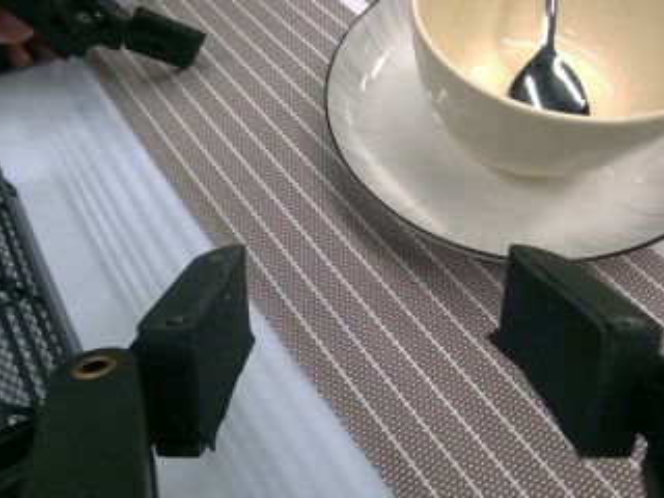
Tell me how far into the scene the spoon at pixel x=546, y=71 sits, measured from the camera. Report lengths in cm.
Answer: 19 centimeters
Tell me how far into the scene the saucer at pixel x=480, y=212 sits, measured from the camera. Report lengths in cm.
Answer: 20 centimeters
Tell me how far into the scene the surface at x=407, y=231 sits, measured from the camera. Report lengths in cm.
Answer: 21 centimeters
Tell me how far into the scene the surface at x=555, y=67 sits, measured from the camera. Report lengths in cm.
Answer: 19 centimeters
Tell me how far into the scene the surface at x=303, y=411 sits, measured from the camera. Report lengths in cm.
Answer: 18 centimeters
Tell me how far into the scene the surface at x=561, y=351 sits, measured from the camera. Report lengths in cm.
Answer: 8 centimeters
